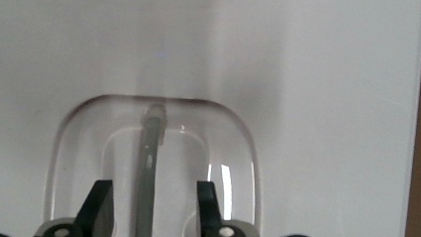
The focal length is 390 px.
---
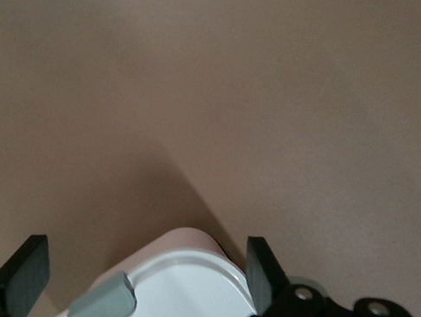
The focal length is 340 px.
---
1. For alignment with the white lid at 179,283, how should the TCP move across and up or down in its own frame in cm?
1.9 centimetres to the right, 8.4 centimetres down
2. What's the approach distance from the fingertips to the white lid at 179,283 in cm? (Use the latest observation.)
11.8 centimetres
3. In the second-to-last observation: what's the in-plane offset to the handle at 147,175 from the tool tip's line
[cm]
0.3 centimetres to the left, 1.5 centimetres up
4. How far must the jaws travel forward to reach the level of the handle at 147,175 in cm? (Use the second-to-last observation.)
0.7 centimetres
